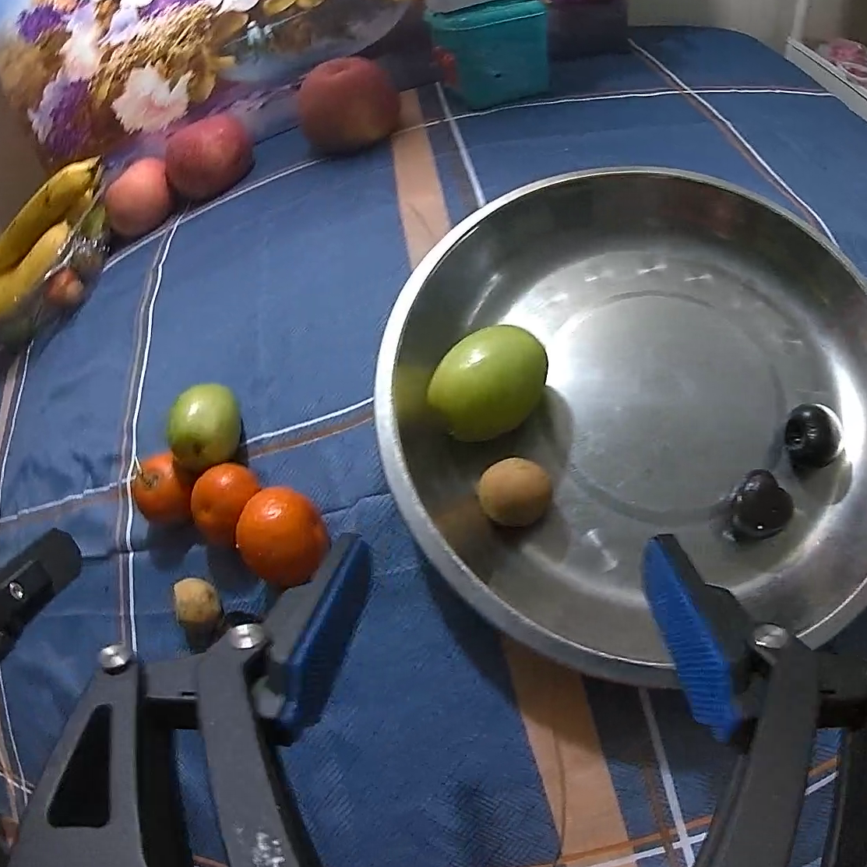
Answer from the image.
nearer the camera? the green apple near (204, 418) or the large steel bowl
green apple

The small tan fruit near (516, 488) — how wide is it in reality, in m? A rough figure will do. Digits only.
0.03

